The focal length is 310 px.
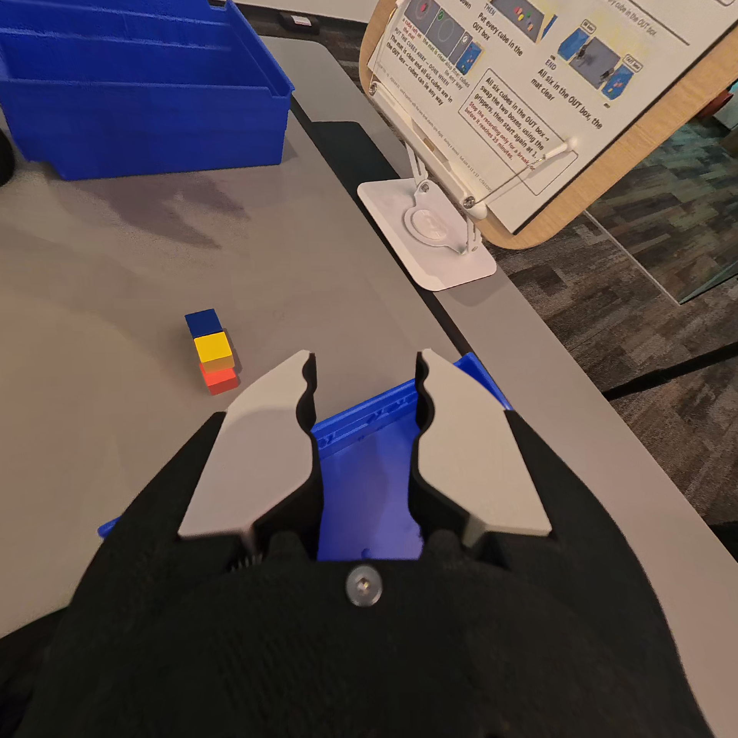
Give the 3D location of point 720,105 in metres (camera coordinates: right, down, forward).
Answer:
(5.051, -3.782, 4.444)

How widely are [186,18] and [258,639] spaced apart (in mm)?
690

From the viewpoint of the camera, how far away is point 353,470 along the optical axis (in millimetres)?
306

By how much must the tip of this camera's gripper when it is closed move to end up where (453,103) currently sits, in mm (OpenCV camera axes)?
(89, -268, 175)

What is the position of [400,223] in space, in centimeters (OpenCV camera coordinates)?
(4.9, -22.8, 48.5)

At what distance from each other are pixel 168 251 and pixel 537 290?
179.6 centimetres

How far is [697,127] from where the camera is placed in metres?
4.320

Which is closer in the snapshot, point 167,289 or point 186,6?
point 167,289

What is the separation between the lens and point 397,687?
0.132 feet

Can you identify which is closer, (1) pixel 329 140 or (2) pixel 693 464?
(1) pixel 329 140

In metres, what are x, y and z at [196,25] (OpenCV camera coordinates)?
(-0.243, -0.484, 0.437)

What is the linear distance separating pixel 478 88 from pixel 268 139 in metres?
0.278

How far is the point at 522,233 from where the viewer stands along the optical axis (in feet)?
1.008

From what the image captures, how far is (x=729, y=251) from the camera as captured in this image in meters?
2.677

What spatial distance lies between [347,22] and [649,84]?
11.690 feet

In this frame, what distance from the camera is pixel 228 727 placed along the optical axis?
0.037 metres

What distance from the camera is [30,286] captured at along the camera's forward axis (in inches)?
11.78

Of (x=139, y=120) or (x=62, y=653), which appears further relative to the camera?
(x=139, y=120)

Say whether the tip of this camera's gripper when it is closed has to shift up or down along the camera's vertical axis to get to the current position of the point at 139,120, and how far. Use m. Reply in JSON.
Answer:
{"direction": "up", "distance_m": 0.265}

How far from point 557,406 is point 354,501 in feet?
0.995

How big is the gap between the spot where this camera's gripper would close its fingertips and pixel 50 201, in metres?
0.441

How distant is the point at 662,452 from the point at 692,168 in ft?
13.182

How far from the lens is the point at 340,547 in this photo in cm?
27.5

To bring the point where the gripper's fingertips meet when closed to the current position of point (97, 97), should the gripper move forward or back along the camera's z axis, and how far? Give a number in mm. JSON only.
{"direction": "forward", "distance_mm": 159}

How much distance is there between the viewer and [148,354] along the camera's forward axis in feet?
0.993

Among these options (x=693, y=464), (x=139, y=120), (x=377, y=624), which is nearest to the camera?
(x=377, y=624)

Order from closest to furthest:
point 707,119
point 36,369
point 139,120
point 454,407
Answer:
point 454,407 → point 36,369 → point 139,120 → point 707,119
